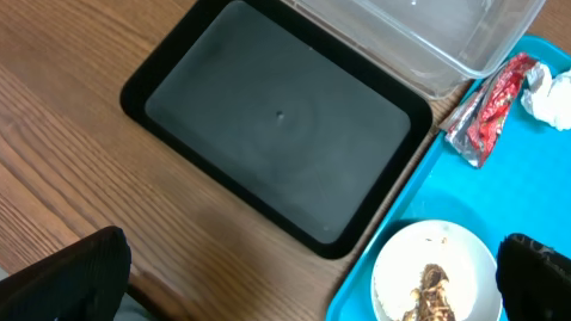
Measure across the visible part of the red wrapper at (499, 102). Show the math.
True span ≈ 12.8 cm
Edge pixels: (457, 150), (535, 63)
Span in the image = √((535 - 457)² + (150 - 63)²) = 117 px
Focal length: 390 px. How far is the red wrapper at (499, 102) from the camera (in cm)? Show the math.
Depth = focal length × true span / span in the image = 390 × 12.8 / 117 = 42.7 cm
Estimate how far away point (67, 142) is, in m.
0.395
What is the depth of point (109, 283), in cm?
8.6
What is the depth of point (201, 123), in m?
0.408
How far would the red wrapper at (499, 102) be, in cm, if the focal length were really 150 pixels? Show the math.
Depth = focal length × true span / span in the image = 150 × 12.8 / 117 = 16.4 cm
